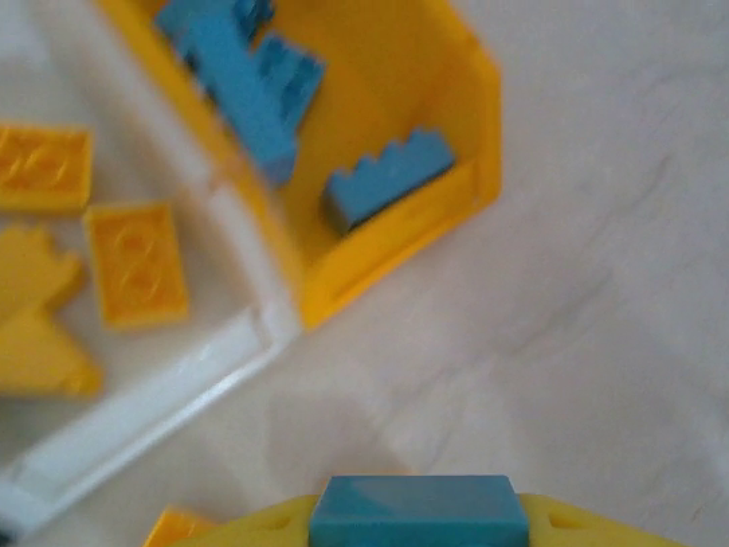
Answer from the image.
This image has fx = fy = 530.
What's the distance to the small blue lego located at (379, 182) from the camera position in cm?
About 24cm.

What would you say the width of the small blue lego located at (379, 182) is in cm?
About 2cm.

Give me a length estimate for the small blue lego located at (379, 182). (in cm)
About 6cm.

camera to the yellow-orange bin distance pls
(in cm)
About 24cm.

